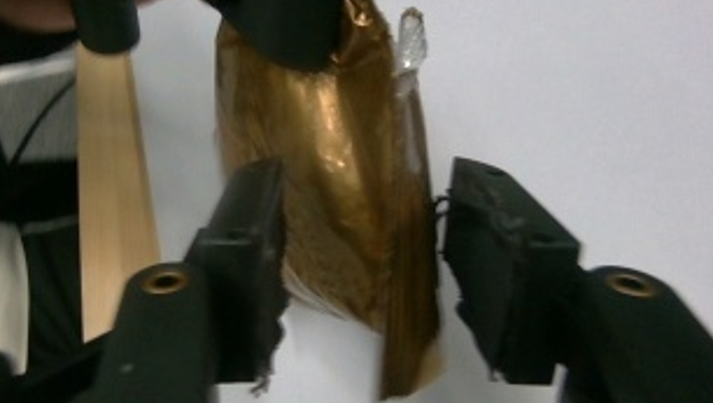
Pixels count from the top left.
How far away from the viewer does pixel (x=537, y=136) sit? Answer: 14.0 inches.
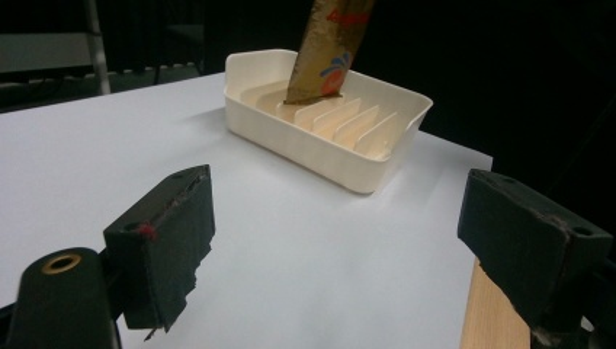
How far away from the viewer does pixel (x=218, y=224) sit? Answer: 10.6 inches.
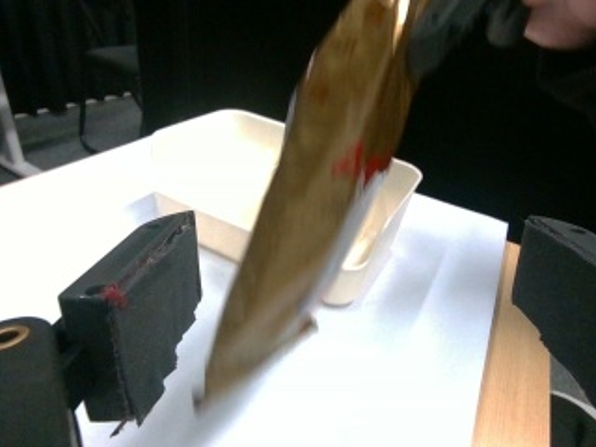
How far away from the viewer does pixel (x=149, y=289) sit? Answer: 3.0 inches.
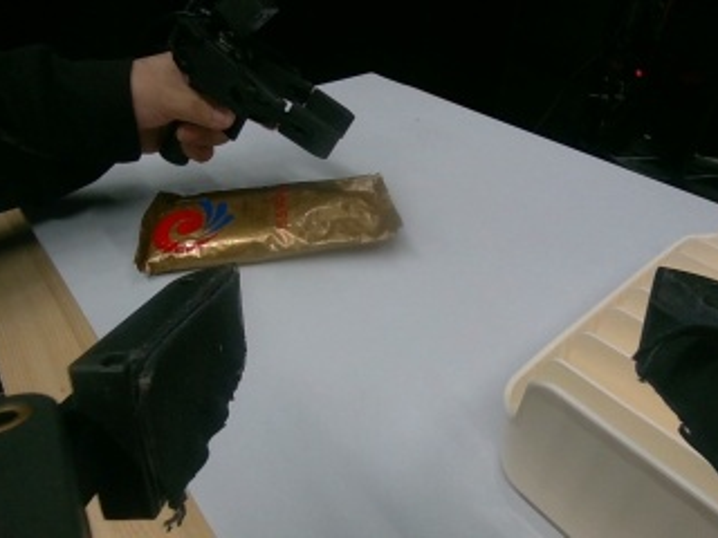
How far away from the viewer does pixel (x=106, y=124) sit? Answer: 14.5 inches.
